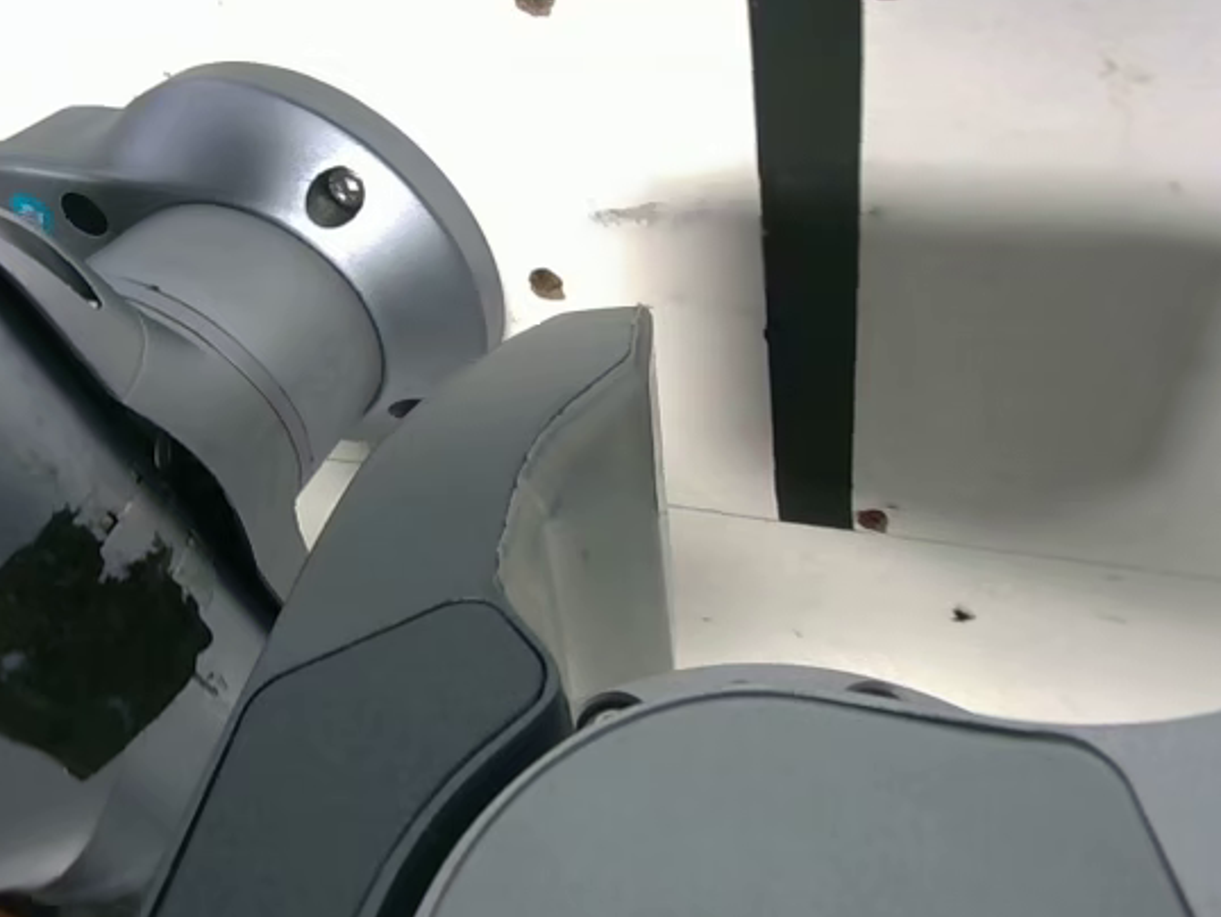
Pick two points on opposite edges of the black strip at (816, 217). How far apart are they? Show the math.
Actual size ≈ 2.0 cm
Edges: (761, 217), (859, 217)
Size in pixels = 859 − 761 = 98 px
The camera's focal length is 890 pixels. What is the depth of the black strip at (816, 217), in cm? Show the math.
Distance = focal length × actual size ÷ size in pixels = 890 × 2.0 ÷ 98 = 18.2 cm
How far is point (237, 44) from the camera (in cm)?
19.1
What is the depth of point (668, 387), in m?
0.221
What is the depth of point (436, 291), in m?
0.203
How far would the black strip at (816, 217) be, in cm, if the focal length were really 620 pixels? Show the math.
Distance = focal length × actual size ÷ size in pixels = 620 × 2.0 ÷ 98 = 12.7 cm
